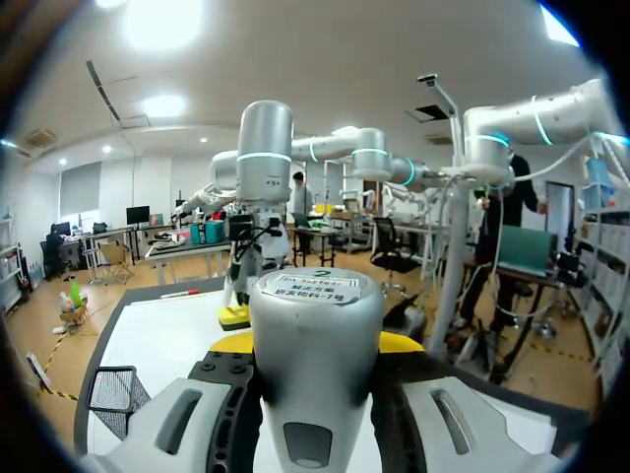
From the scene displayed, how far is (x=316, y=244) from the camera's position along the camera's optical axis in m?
4.264

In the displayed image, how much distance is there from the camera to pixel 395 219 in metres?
3.608

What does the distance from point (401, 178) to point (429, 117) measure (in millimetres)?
3036

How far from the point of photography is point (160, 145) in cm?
314.6

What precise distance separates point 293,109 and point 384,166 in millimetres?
3052

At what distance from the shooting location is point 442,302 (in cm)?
91.8

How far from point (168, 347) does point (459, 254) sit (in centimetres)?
112.3

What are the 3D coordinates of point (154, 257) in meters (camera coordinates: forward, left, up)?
(1.119, 1.163, -0.096)

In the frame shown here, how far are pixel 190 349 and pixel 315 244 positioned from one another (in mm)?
3939

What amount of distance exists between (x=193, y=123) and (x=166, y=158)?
1.480m

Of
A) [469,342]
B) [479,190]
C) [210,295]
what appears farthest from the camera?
[469,342]

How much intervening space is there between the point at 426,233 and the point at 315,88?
256.0 cm

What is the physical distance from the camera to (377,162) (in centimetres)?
63.7

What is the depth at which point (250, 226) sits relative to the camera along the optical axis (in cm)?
32.3

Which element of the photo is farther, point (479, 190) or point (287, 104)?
point (287, 104)

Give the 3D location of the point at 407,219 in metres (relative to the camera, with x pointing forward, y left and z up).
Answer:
(3.749, -1.669, 0.474)

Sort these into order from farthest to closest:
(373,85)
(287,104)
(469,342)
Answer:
1. (287,104)
2. (373,85)
3. (469,342)

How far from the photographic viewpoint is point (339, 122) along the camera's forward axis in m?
3.417

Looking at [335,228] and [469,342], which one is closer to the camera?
[469,342]

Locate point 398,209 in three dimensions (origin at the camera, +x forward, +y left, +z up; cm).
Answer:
(382.0, -151.6, 67.1)

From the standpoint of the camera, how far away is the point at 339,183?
5.338 meters

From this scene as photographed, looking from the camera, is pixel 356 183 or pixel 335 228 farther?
pixel 356 183

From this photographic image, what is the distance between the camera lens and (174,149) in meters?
3.616
